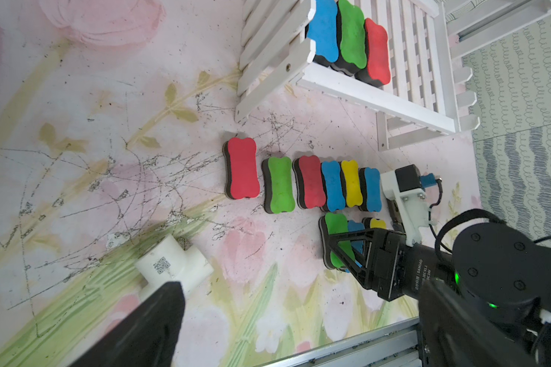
1. In this picture, how far from the camera is the red eraser at (377, 48)? [cm]
If something is missing from the image, reply NOT_FOUND.
Around 27.9 centimetres.
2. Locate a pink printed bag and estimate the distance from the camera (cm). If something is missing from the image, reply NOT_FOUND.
NOT_FOUND
3. Point to a blue eraser, then give the depth in cm. If something is missing from the image, reply NOT_FOUND.
(322, 23), 24.1 centimetres
